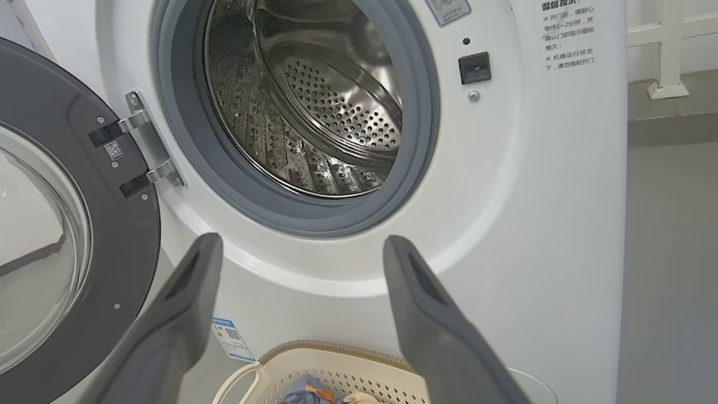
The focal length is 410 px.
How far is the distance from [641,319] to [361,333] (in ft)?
1.356

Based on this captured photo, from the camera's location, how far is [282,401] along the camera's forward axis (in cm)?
55.5

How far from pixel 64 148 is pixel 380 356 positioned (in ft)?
1.488

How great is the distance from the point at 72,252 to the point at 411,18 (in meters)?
0.447

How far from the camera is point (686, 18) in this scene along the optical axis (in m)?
0.933

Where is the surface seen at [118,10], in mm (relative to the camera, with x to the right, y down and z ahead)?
(-269, -217, 408)

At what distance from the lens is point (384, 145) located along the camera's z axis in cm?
75.7

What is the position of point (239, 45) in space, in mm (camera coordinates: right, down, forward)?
(-201, -264, 650)

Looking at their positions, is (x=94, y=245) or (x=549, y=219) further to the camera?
(x=94, y=245)

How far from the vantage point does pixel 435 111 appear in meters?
0.362

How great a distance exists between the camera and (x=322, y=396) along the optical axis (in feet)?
1.813

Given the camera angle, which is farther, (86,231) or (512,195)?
(86,231)

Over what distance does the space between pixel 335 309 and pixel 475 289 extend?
0.613ft

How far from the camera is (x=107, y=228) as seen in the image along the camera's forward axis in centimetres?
45.9

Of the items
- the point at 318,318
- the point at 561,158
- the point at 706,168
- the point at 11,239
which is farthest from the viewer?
the point at 706,168

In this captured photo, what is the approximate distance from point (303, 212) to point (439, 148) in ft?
0.635

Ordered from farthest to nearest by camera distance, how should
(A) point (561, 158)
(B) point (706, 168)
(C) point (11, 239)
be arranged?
(B) point (706, 168) > (C) point (11, 239) > (A) point (561, 158)

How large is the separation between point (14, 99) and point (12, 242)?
159 millimetres

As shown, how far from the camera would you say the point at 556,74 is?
0.297m

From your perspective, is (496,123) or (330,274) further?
(330,274)

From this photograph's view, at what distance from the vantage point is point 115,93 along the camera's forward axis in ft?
1.525

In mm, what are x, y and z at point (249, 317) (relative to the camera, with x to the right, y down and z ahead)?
(-172, 182, 627)

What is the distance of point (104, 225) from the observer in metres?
0.455
